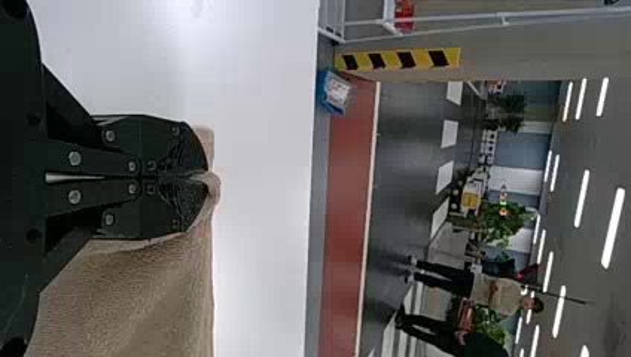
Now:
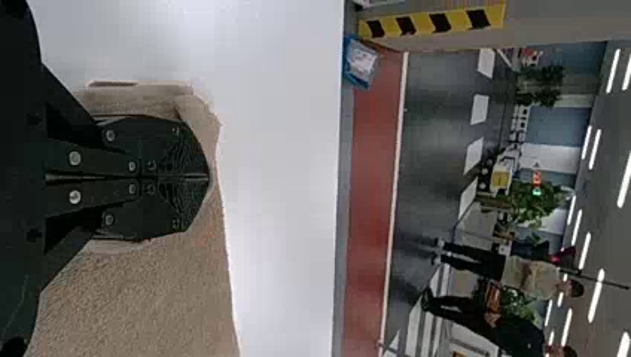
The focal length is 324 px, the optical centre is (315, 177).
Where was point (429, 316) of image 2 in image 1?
[402, 334]
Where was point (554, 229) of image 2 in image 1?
[522, 248]
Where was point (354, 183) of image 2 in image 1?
[330, 203]
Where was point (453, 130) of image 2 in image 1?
[425, 153]
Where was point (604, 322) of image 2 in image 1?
[567, 336]
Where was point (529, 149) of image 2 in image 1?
[496, 172]
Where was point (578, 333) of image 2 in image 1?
[544, 349]
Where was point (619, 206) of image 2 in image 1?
[576, 226]
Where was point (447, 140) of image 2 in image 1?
[418, 162]
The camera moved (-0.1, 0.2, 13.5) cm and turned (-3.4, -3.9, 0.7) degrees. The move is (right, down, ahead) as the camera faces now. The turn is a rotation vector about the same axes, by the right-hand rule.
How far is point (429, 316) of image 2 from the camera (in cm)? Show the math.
Match in image 1: (402, 334)
Lens distortion: small
Corrected for the turn = (402, 334) rotated by (3.4, 3.9, -0.7) degrees = (425, 313)
Disparity in x = 425 - 429 = -4 px, too small to triangulate
Depth by eye ~ 545.2 cm
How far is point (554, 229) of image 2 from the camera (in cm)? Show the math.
Match in image 1: (522, 248)
Lens distortion: small
Corrected for the turn = (522, 248) rotated by (3.4, 3.9, -0.7) degrees = (553, 228)
Disparity in x = 553 - 554 = -1 px, too small to triangulate
Depth by eye ~ 1168.8 cm
